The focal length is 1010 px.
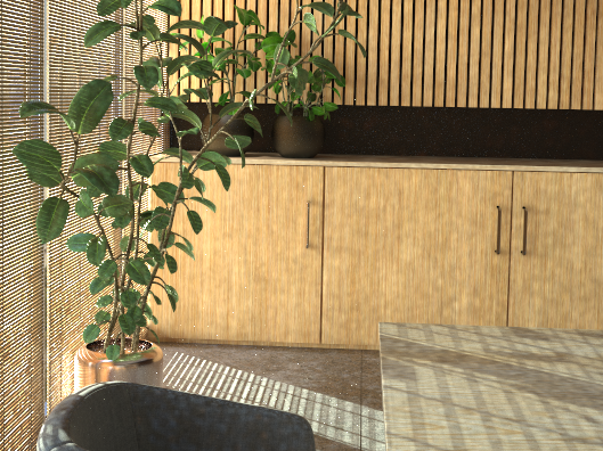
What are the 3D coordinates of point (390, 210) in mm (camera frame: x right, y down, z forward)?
(589, -104, 6711)

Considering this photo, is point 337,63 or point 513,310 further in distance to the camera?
point 337,63

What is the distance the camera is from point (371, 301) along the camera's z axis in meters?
6.80

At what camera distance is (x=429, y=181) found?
6.67 m

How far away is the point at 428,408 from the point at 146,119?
4.44m

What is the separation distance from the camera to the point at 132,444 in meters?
2.74

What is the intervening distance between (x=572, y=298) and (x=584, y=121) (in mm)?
1421

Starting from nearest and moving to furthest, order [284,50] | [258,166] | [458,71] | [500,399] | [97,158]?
[500,399] → [97,158] → [284,50] → [258,166] → [458,71]

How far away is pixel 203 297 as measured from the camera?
270 inches

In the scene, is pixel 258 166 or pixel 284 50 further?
pixel 258 166

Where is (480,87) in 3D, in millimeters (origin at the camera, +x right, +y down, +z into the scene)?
(1274, -987, 7180)

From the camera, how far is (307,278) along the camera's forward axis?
22.3 ft

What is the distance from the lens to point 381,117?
743 cm

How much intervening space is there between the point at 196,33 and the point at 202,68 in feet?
6.35

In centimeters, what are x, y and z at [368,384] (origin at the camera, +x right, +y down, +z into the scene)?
(40, 94, 606)

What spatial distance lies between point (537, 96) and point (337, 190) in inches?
64.9

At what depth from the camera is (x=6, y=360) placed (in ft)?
13.6

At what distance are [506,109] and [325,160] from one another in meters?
1.51

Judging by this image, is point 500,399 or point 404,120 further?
point 404,120

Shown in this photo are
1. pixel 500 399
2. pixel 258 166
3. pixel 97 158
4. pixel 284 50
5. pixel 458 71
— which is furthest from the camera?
pixel 458 71

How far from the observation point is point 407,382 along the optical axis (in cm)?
280

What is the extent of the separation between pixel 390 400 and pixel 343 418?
9.32ft

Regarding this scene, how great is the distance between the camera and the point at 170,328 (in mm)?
6904
